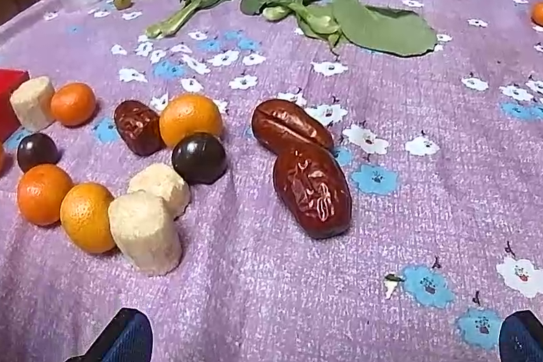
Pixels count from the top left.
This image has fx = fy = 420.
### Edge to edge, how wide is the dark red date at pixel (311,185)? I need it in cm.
3.0

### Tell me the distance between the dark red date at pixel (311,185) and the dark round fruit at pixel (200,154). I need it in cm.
6.2

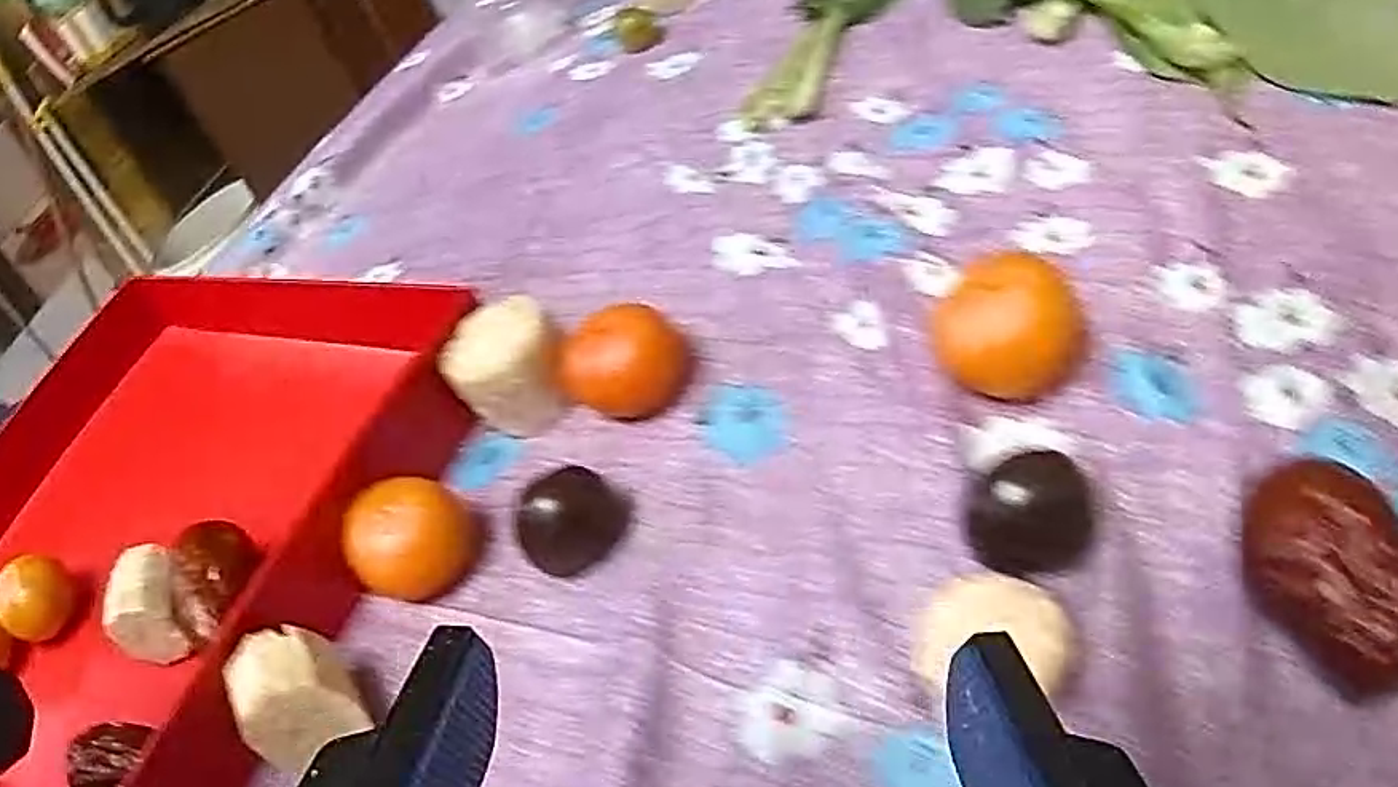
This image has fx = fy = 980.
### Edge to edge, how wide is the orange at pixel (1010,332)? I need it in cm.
3.4

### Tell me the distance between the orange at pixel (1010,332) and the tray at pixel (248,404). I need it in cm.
28.7

